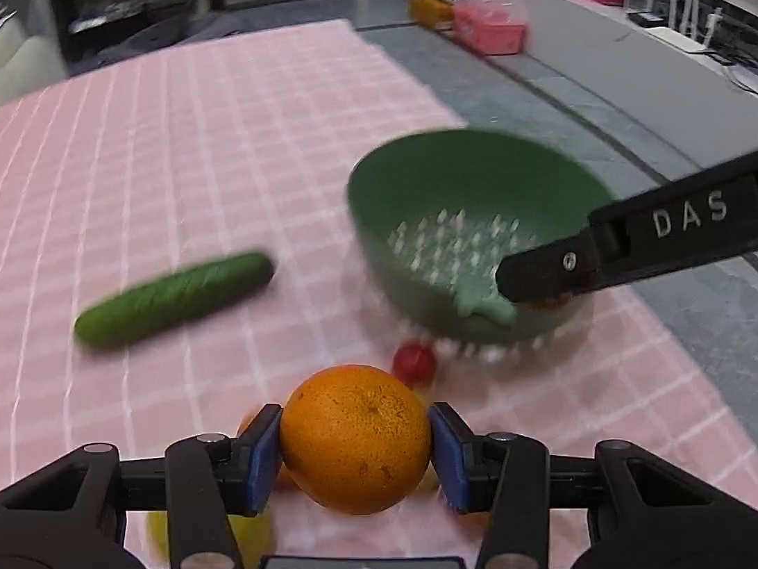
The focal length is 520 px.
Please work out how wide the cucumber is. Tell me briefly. Around 3.7 centimeters, I'd say.
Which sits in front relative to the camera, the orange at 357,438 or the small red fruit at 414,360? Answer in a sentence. The orange sits closer.
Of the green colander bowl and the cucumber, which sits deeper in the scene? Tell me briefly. The green colander bowl, I'd say.
